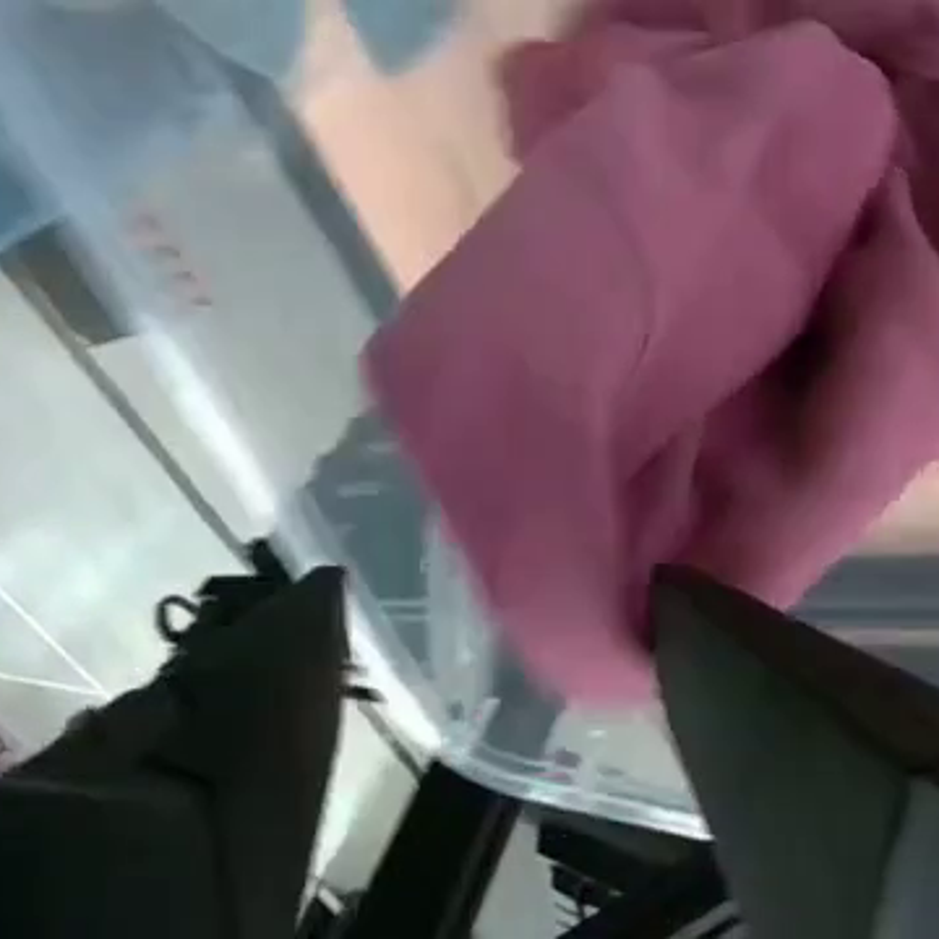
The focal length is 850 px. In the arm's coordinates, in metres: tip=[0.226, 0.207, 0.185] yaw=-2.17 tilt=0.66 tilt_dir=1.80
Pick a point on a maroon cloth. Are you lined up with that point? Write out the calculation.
Maroon cloth: pixel (729, 340)
Spot straight below the gripper: (588, 486)
Gap right in the picture ~ 0.009 m
Gap up in the picture ~ 0.004 m
Picture right, in the arm's axes = (cos(yaw), sin(yaw)) = (cos(-2.17), sin(-2.17)) = (-0.564, -0.826)
Picture up, in the arm's axes = (-sin(yaw), cos(yaw)) = (0.826, -0.564)
Move = gap right * picture right + gap up * picture up = 0.009 * (-0.564, -0.826) + 0.004 * (0.826, -0.564) = (-0.002, -0.010) m
New position = tip + move = (0.226, 0.207) + (-0.002, -0.010) = (0.224, 0.197) m
Distance to move = sqrt((-0.002)**2 + (-0.010)**2) = 0.010 m
Lined up (within 0.02 m)? 0.010 < 0.02, so yes
